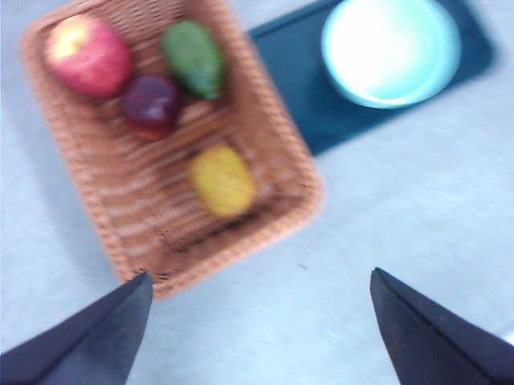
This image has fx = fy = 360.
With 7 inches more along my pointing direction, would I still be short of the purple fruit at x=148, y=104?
yes
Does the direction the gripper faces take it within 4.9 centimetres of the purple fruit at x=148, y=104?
no
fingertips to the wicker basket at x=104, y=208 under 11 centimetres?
no
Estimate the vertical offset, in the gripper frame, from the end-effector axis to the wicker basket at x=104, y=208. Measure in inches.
Move the gripper 2 inches down.
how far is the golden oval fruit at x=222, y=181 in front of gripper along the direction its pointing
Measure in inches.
8 inches in the pointing direction.
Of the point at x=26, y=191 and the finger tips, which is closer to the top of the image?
The point at x=26, y=191 is nearer the top of the image than the finger tips.
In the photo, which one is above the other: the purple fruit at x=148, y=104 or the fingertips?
The purple fruit at x=148, y=104 appears above the fingertips in the photo.
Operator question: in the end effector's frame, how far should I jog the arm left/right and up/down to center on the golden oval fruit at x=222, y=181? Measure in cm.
The gripper should go 4 centimetres left and 4 centimetres down.
